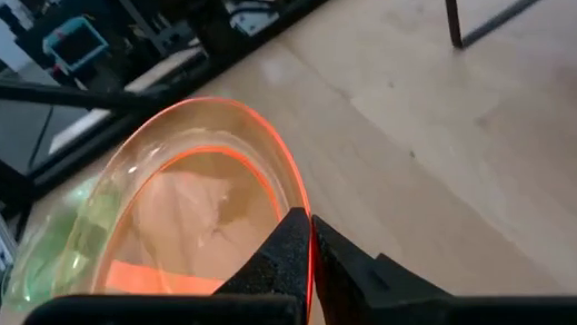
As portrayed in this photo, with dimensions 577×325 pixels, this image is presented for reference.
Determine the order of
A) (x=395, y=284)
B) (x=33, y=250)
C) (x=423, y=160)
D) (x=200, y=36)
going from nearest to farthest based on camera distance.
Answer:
(x=395, y=284) < (x=423, y=160) < (x=33, y=250) < (x=200, y=36)

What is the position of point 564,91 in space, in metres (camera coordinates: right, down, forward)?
(0.175, -0.045, 0.238)

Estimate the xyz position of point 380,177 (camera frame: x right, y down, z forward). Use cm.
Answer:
(6.4, 1.0, 25.7)

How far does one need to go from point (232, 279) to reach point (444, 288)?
0.165m

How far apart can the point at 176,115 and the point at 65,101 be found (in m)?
0.355

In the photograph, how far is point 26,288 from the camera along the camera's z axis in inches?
13.90

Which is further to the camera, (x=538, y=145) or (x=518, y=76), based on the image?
(x=518, y=76)

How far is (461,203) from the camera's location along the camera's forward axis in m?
0.220

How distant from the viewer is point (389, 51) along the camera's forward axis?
34.7 cm

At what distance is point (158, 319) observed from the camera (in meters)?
0.036

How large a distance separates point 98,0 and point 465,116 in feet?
7.737

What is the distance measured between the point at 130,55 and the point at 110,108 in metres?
2.242

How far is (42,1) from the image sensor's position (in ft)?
6.589

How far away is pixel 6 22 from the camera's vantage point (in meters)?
1.937

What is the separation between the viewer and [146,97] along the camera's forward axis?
1.543 feet

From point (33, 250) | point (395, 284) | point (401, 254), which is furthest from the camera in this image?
point (33, 250)

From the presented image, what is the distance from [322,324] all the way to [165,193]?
0.391ft

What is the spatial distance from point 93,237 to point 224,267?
0.072 meters

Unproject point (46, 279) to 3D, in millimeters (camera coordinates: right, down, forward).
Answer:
(-245, 119, 349)

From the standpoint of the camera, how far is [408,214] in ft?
0.754

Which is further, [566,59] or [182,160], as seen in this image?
[566,59]

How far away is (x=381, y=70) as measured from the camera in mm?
334
